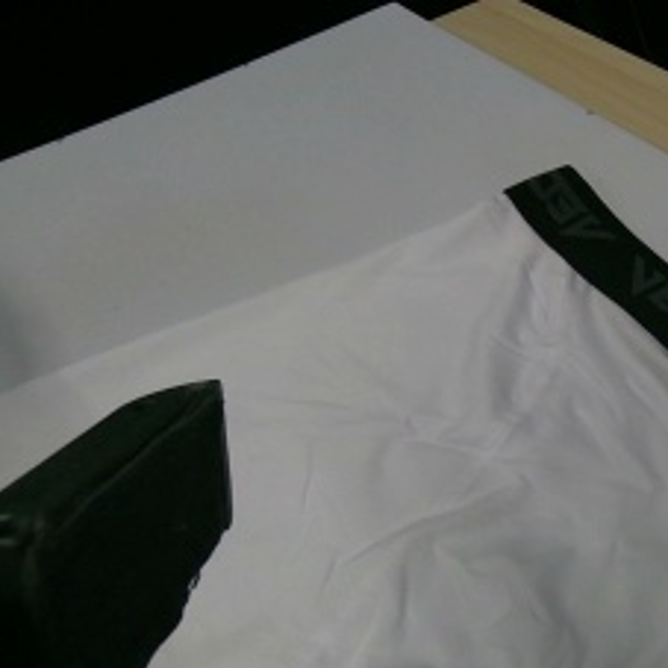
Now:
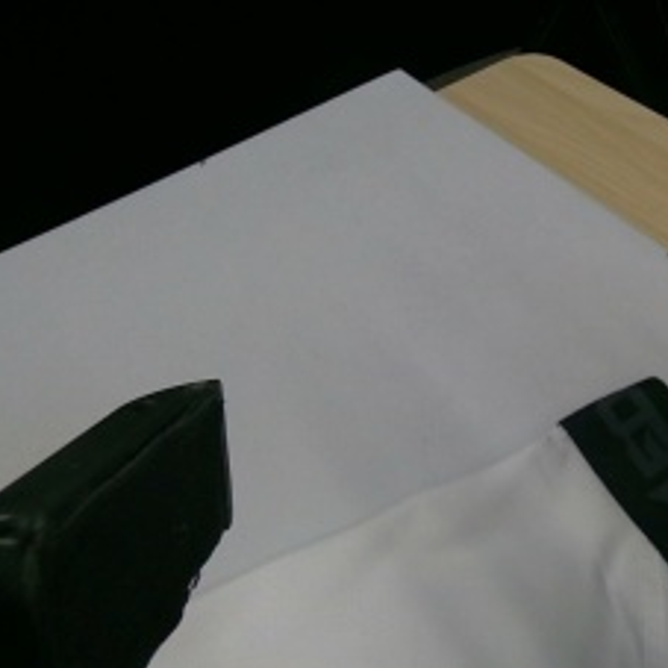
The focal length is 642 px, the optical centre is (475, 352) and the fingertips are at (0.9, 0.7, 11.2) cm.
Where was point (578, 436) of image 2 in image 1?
[515, 199]
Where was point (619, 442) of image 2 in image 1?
[541, 204]
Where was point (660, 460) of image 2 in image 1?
[568, 213]
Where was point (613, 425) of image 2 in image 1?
[539, 193]
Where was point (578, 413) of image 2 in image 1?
[515, 187]
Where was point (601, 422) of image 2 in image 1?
[531, 192]
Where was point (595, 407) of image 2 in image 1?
[528, 184]
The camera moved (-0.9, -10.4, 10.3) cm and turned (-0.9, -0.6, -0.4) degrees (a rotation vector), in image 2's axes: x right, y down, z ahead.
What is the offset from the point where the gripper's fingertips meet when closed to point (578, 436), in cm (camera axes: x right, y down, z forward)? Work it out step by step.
Match in image 1: (515, 199)
Lens distortion: small
With the camera's turn undone = (515, 199) rotated by (0.9, 0.6, 0.4) degrees = (523, 188)
Disparity in y = 188 - 436 = -248 px
Pixels from centre = 188 - 352 = -164 px
Depth = (focal length * move down - pixels from centre * move ahead) / disparity = (642 * (-10.4) - (-164) * 10.3) / (-248) = (-6676.8 - (-1689.2)) / (-248) = -4987.6 / (-248) = 20.1 cm
Right of the camera = (x - centre x) * depth / focal length = (578 - 475) * 20.1 / 642 = 3.2 cm
Down from the camera = (y - centre y) * depth / focal length = (436 - 352) * 20.1 / 642 = 2.6 cm
Offset = (right, down, depth) - fingertips = (3.2, 2.6, 20.1) - (0.9, 0.7, 11.2) = (2.3, 1.9, 8.9) cm
Between the fingers? no
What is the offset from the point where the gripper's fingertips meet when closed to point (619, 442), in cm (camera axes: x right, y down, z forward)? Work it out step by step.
Match in image 1: (541, 204)
Lens distortion: small
With the camera's turn undone = (541, 204) rotated by (0.9, 0.6, 0.4) degrees = (549, 194)
Disparity in y = 194 - 442 = -248 px
Pixels from centre = 194 - 352 = -158 px
Depth = (focal length * move down - pixels from centre * move ahead) / disparity = (642 * (-10.4) - (-158) * 10.3) / (-248) = (-6676.8 - (-1627.4)) / (-248) = -5049.4 / (-248) = 20.4 cm
Right of the camera = (x - centre x) * depth / focal length = (619 - 475) * 20.4 / 642 = 4.6 cm
Down from the camera = (y - centre y) * depth / focal length = (442 - 352) * 20.4 / 642 = 2.9 cm
Offset = (right, down, depth) - fingertips = (4.6, 2.9, 20.4) - (0.9, 0.7, 11.2) = (3.7, 2.2, 9.2) cm
Between the fingers? no
